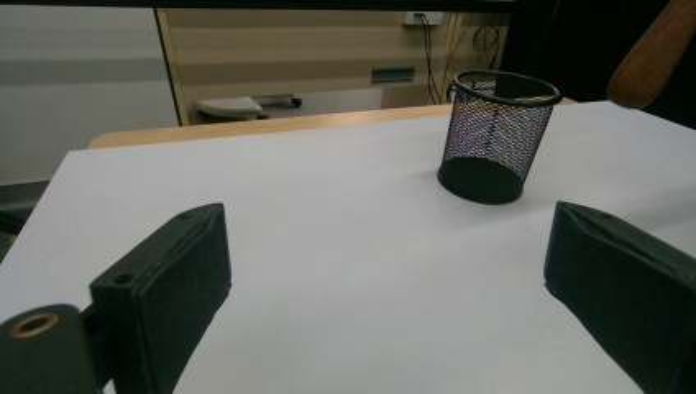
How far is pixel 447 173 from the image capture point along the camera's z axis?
33.9 cm

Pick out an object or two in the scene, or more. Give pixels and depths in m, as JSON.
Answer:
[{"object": "cup", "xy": [491, 137], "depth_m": 0.295}]

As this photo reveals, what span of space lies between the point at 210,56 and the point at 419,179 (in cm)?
120.3

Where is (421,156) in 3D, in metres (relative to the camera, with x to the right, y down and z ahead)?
(0.081, -0.045, 0.399)

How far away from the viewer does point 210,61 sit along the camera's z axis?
1.302m

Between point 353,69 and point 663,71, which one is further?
point 353,69

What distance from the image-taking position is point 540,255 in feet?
0.883

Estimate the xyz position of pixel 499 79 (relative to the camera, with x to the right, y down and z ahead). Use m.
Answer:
(0.142, -0.110, 0.333)

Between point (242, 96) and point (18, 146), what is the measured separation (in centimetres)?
75.7

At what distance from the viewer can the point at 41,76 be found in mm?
1112

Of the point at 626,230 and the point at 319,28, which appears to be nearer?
the point at 626,230

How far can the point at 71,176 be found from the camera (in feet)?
1.075

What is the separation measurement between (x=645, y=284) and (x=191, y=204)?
0.992 ft

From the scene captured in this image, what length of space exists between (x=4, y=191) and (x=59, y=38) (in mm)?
581

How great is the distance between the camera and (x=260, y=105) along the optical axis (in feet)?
7.030

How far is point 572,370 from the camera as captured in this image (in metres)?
0.192

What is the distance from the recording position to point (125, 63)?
117.7 centimetres

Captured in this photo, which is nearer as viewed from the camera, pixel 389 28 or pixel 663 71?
pixel 663 71
